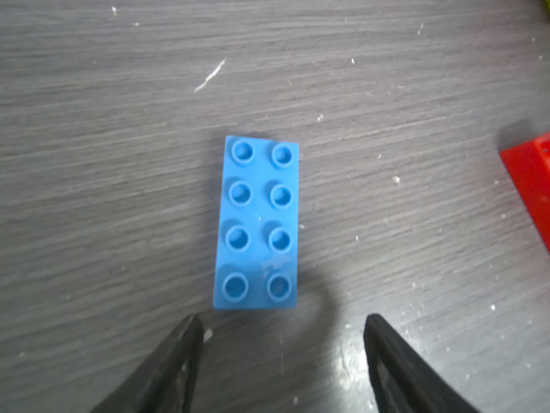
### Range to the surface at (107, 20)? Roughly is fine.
11 centimeters

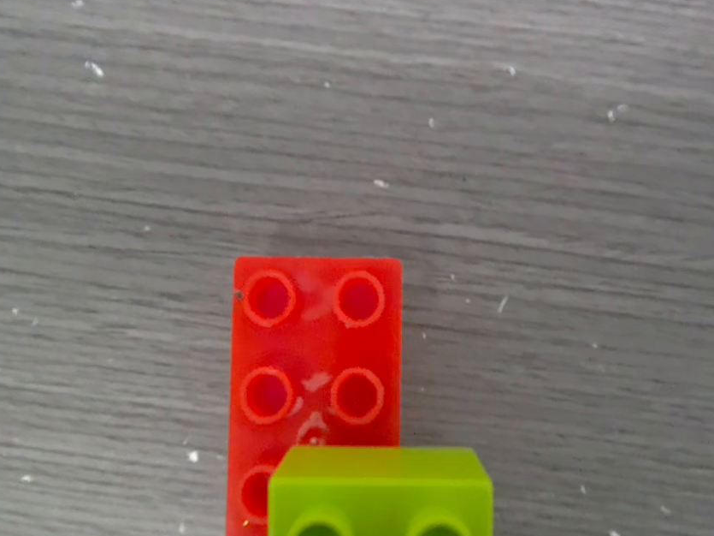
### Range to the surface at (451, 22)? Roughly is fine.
13 centimeters

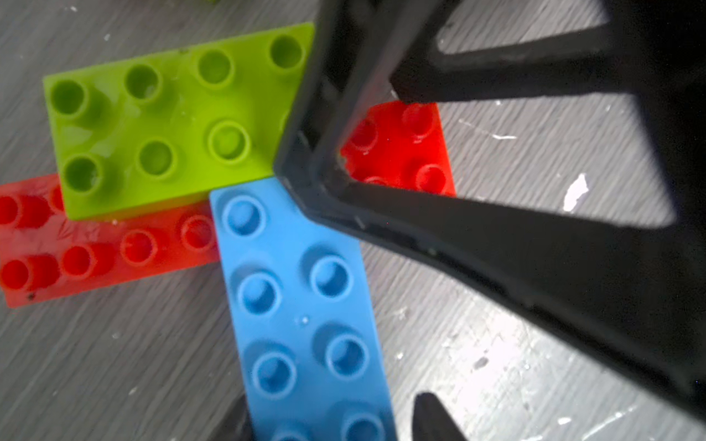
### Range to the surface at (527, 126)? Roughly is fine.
13 centimeters

